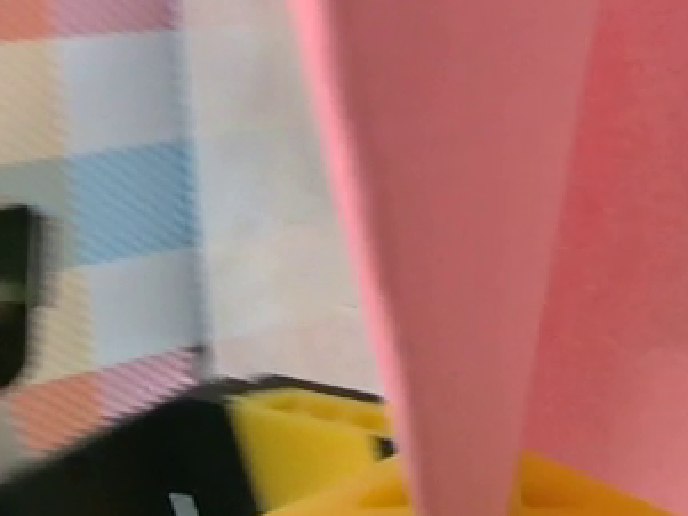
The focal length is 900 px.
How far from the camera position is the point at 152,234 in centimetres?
71.7

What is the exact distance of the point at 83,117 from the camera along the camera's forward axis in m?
0.668

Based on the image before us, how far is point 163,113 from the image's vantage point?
69.0 centimetres

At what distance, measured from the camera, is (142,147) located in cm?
69.2

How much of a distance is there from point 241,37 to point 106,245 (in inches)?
9.95

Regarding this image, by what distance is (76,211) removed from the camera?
0.687m

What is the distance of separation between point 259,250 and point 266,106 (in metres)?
0.100

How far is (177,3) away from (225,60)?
10.6cm

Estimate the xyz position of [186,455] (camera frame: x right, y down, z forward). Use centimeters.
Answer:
(-4.0, 5.0, 24.4)

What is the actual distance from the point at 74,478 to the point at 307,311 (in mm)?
286

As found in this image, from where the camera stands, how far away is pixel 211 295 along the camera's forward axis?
68.6 centimetres

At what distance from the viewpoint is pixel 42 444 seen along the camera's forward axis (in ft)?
2.402

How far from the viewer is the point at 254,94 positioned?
50.7 cm

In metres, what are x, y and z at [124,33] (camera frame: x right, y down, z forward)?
(-0.158, -0.164, 0.660)

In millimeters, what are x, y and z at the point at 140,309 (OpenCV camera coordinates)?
(-156, 38, 731)

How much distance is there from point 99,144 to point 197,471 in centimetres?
47.8

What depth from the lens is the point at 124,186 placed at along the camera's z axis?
696mm

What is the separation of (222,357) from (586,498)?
623mm
